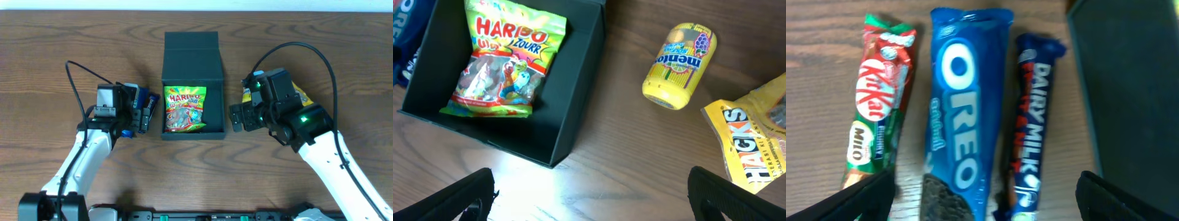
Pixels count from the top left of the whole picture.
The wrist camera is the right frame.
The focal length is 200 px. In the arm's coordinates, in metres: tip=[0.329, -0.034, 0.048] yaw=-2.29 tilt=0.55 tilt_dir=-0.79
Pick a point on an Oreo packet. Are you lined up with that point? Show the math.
Oreo packet: pixel (964, 122)
Going straight down, the gripper lands at: (980, 171)
Offset right in the picture ~ -0.010 m
Offset up in the picture ~ 0.028 m
Picture right, in the arm's axes = (cos(yaw), sin(yaw)) = (cos(-2.29), sin(-2.29)) = (-0.659, -0.752)
Picture up, in the arm's axes = (-sin(yaw), cos(yaw)) = (0.752, -0.659)
Move = offset right * picture right + offset up * picture up = -0.010 * (-0.659, -0.752) + 0.028 * (0.752, -0.659) = (0.028, -0.011) m
Goal = tip + move = (0.329, -0.034) + (0.028, -0.011) = (0.357, -0.045) m
Length of the move = sqrt(0.028**2 + (-0.011)**2) = 0.030 m
Lined up (within 0.02 m)? 0.030 >= 0.02, so no
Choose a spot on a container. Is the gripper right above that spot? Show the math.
Container: pixel (1130, 93)
Going straight down, the gripper lands at: (980, 171)
Offset right in the picture ~ 0.085 m
Offset up in the picture ~ 0.047 m
Picture right, in the arm's axes = (cos(yaw), sin(yaw)) = (cos(-2.29), sin(-2.29)) = (-0.659, -0.752)
Picture up, in the arm's axes = (-sin(yaw), cos(yaw)) = (0.752, -0.659)
Move = offset right * picture right + offset up * picture up = 0.085 * (-0.659, -0.752) + 0.047 * (0.752, -0.659) = (-0.021, -0.095) m
Goal = tip + move = (0.329, -0.034) + (-0.021, -0.095) = (0.308, -0.129) m
Length of the move = sqrt((-0.021)**2 + (-0.095)**2) = 0.097 m
Lined up (within 0.02 m)? 0.097 >= 0.02, so no
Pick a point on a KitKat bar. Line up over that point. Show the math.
KitKat bar: pixel (877, 104)
Going straight down, the gripper lands at: (980, 171)
Offset right in the picture ~ -0.067 m
Offset up in the picture ~ 0.040 m
Picture right, in the arm's axes = (cos(yaw), sin(yaw)) = (cos(-2.29), sin(-2.29)) = (-0.659, -0.752)
Picture up, in the arm's axes = (-sin(yaw), cos(yaw)) = (0.752, -0.659)
Move = offset right * picture right + offset up * picture up = -0.067 * (-0.659, -0.752) + 0.040 * (0.752, -0.659) = (0.074, 0.024) m
Goal = tip + move = (0.329, -0.034) + (0.074, 0.024) = (0.403, -0.010) m
Length of the move = sqrt(0.074**2 + 0.024**2) = 0.078 m
Already lined up (within 0.02 m)? 0.078 >= 0.02, so no
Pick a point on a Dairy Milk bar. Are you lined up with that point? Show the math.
Dairy Milk bar: pixel (1035, 122)
Going straight down, the gripper lands at: (980, 171)
Offset right in the picture ~ 0.036 m
Offset up in the picture ~ 0.029 m
Picture right, in the arm's axes = (cos(yaw), sin(yaw)) = (cos(-2.29), sin(-2.29)) = (-0.659, -0.752)
Picture up, in the arm's axes = (-sin(yaw), cos(yaw)) = (0.752, -0.659)
Move = offset right * picture right + offset up * picture up = 0.036 * (-0.659, -0.752) + 0.029 * (0.752, -0.659) = (-0.002, -0.046) m
Goal = tip + move = (0.329, -0.034) + (-0.002, -0.046) = (0.327, -0.080) m
Length of the move = sqrt((-0.002)**2 + (-0.046)**2) = 0.046 m
Lined up (within 0.02 m)? 0.046 >= 0.02, so no
